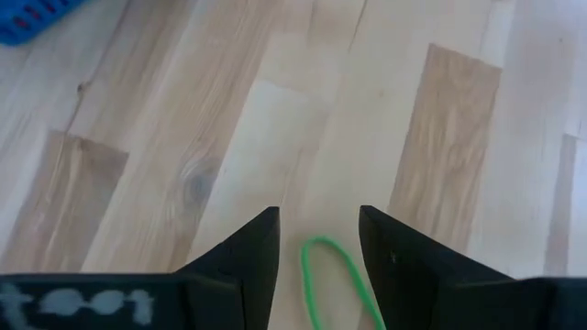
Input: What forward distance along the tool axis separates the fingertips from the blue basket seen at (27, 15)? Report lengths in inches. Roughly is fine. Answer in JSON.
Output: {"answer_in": 2}
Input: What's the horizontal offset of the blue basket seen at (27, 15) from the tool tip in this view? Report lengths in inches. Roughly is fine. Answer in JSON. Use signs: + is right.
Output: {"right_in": -5}
